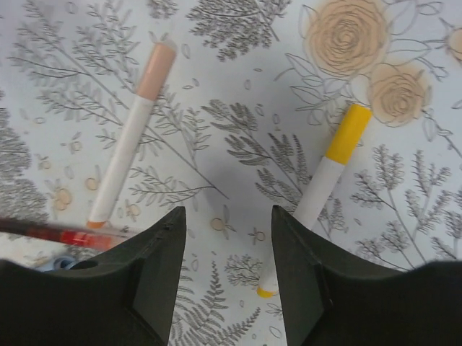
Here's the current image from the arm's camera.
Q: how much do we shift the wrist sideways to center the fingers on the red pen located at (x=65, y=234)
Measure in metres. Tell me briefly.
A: It's 0.111m to the left.
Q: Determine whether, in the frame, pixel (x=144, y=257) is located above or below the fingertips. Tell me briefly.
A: In the frame, pixel (x=144, y=257) is below the fingertips.
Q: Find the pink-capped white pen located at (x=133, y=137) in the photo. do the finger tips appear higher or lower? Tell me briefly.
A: In the photo, the finger tips appear lower than the pink-capped white pen located at (x=133, y=137).
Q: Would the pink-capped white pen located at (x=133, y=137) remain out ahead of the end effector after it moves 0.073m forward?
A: no
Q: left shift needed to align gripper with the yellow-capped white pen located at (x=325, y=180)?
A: no
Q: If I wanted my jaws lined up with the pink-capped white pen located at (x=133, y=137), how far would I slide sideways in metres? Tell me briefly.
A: It comes to 0.059m to the left.
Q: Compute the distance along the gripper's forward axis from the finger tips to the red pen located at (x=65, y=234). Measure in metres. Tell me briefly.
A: 0.010m in the pointing direction.
